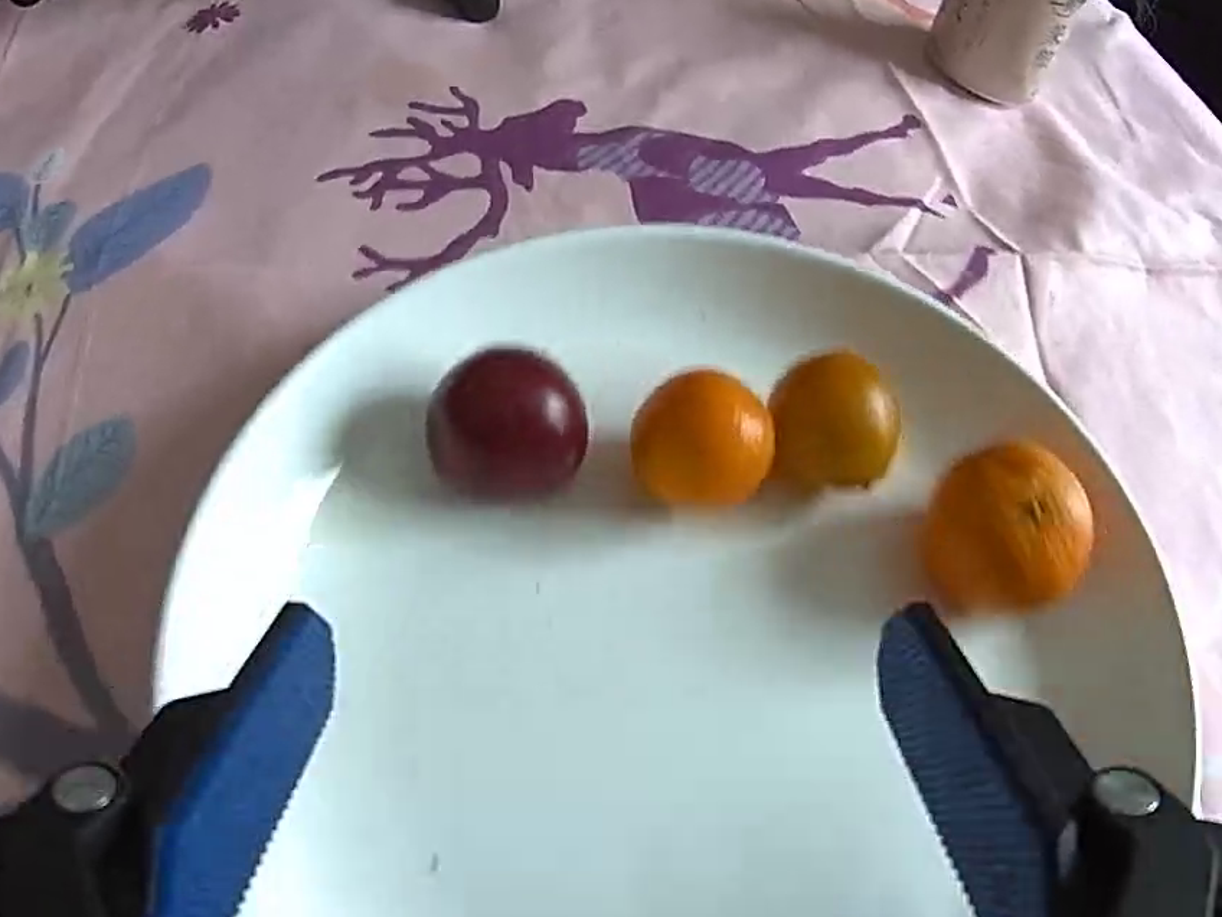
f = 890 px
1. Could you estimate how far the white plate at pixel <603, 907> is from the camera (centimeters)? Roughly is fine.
It's roughly 17 centimeters from the lens.
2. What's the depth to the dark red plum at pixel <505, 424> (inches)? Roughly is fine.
Estimated at 8 inches.
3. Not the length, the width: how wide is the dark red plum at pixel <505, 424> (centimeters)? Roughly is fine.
About 4 centimeters, judging by the image.
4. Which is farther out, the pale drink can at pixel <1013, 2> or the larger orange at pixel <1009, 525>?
Looks like the pale drink can.
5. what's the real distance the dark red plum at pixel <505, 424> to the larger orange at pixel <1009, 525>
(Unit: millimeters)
Close to 128 millimeters.
